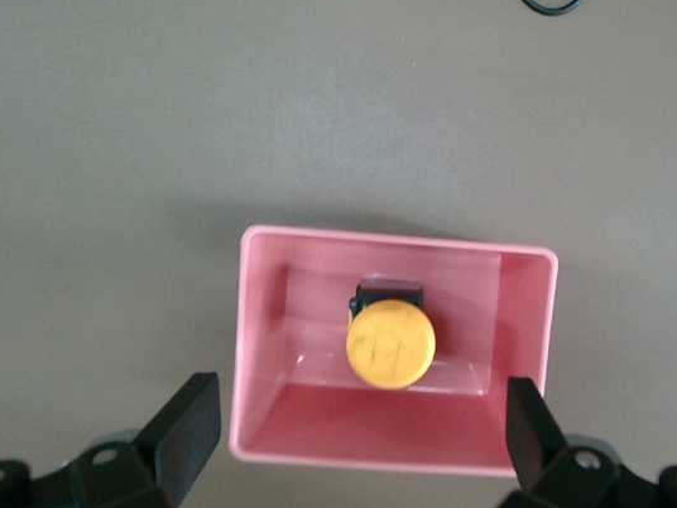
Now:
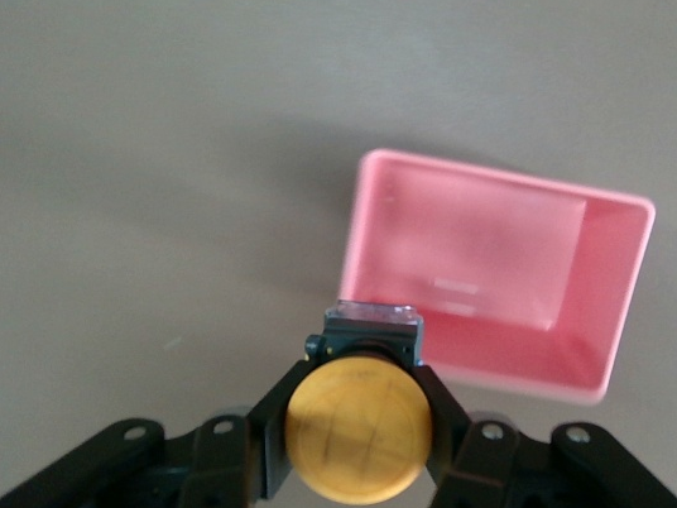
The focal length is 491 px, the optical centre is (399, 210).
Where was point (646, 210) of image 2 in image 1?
[549, 259]
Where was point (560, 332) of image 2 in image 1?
[492, 396]
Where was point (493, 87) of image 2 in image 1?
[390, 148]
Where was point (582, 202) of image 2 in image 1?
[497, 256]
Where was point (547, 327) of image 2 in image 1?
[480, 392]
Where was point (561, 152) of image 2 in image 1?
[468, 206]
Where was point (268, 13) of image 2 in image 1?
[150, 95]
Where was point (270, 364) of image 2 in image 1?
hidden
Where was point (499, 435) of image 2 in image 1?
on the gripper
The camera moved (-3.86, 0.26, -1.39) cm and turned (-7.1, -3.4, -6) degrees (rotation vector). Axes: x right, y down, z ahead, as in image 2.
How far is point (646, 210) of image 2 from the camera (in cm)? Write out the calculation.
In image 1: (549, 259)
Lens distortion: small
Without the rotation = (549, 259) rotated by (7.1, 3.4, 6) degrees = (577, 216)
Parallax in x = 577 - 646 = -69 px
Pixels from centre = 577 - 399 = 178 px
Depth = (focal length * move right - pixels from centre * move ahead) / parallax = (491 * (-3.86) - 178 * (-1.39)) / (-69) = (-1895.26 - (-247.42)) / (-69) = -1647.84 / (-69) = 23.9 cm
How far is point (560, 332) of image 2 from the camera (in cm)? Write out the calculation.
In image 1: (492, 396)
Lens distortion: small
Without the rotation = (492, 396) rotated by (7.1, 3.4, 6) degrees = (502, 341)
Parallax in x = 502 - 560 = -58 px
Pixels from centre = 502 - 399 = 103 px
Depth = (focal length * move right - pixels from centre * move ahead) / parallax = (491 * (-3.86) - 103 * (-1.39)) / (-58) = (-1895.26 - (-143.17)) / (-58) = -1752.09 / (-58) = 30.2 cm
